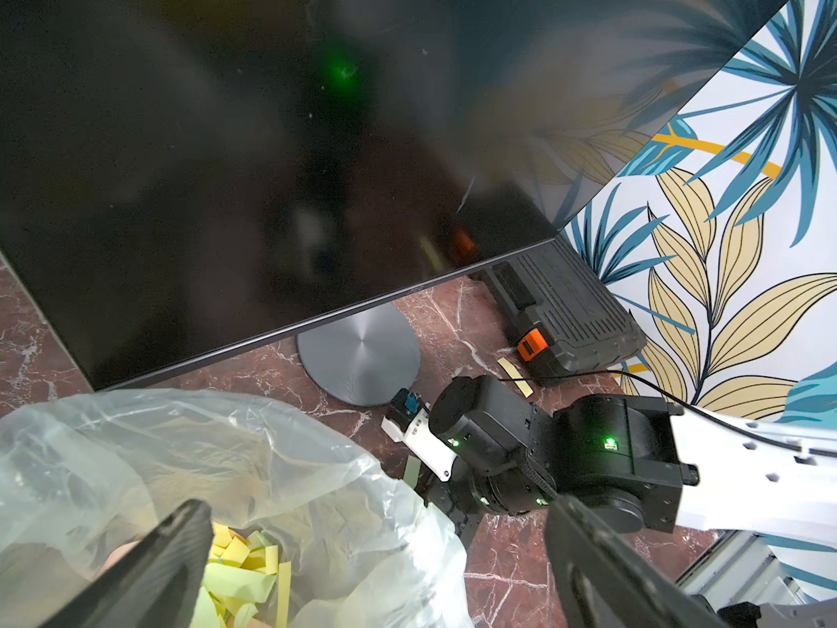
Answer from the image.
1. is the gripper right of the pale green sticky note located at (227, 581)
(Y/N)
Y
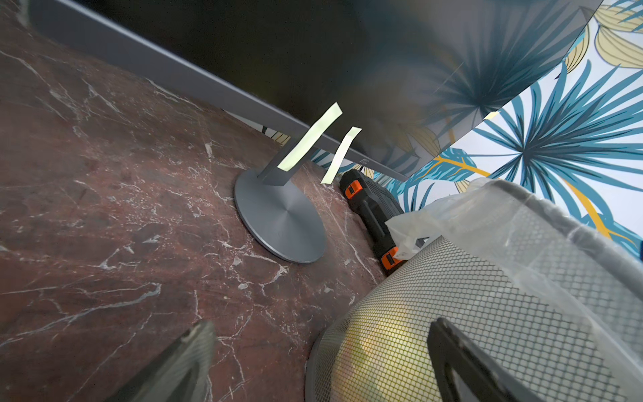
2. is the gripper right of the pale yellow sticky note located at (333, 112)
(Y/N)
N
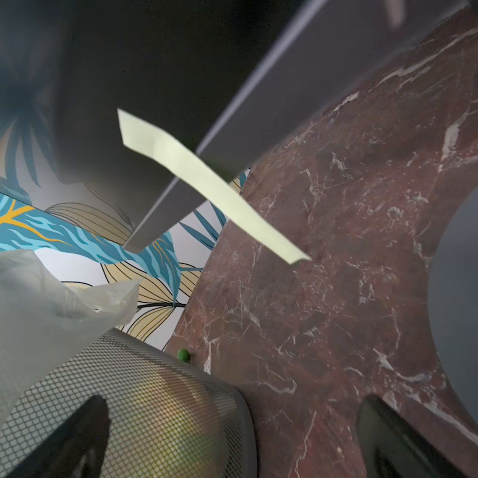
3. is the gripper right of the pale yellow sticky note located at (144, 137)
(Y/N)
Y
